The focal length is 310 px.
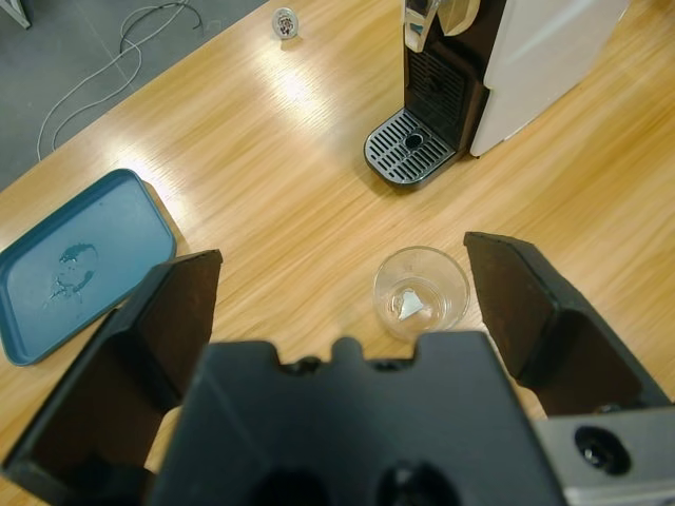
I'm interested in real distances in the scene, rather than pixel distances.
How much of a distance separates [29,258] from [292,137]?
1.243ft

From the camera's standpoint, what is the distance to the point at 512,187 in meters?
0.338

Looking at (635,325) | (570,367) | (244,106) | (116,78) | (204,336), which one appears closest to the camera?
(570,367)

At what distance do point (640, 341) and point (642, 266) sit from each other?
73 millimetres

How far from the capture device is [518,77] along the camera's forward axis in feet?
0.861

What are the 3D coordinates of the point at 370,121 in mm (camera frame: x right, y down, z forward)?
(32, -188, 388)

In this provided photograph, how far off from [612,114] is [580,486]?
0.458 m

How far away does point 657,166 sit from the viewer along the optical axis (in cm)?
32.2

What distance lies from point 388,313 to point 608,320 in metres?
0.202

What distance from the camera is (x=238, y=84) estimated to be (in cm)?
43.6

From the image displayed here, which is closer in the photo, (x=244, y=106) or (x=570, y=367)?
(x=570, y=367)

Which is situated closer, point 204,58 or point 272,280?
point 272,280

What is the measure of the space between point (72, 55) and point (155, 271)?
8.345ft

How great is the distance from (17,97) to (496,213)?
2.620m

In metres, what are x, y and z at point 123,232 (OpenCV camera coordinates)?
(-0.275, -0.051, 0.389)

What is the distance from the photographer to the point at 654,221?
307 mm

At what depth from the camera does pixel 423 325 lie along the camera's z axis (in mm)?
310

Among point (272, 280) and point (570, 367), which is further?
point (272, 280)

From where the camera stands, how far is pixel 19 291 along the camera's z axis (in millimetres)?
388

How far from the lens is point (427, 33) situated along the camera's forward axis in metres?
0.218

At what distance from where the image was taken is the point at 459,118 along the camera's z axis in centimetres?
29.4

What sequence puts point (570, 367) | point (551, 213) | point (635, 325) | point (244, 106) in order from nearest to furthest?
point (570, 367) < point (635, 325) < point (551, 213) < point (244, 106)

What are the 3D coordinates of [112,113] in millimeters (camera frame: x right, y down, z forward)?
(-342, -236, 455)
